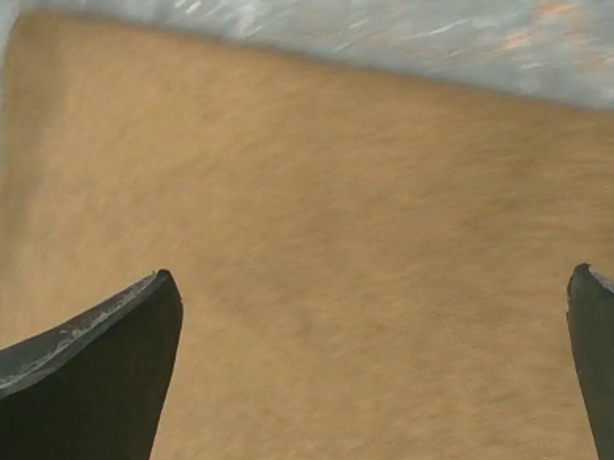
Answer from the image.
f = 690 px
more remote of point x=597, y=59 and point x=423, y=321: point x=423, y=321
point x=492, y=26 ↔ point x=485, y=334 distance: 11 centimeters
point x=116, y=18-point x=485, y=334 closer to camera: point x=485, y=334
point x=492, y=26 distance from lens: 24 centimeters
further back: point x=163, y=285 or point x=518, y=386: point x=518, y=386
3D dist point x=163, y=285 to point x=116, y=18: 30 centimeters
3D dist point x=423, y=321 to point x=597, y=59: 11 centimeters
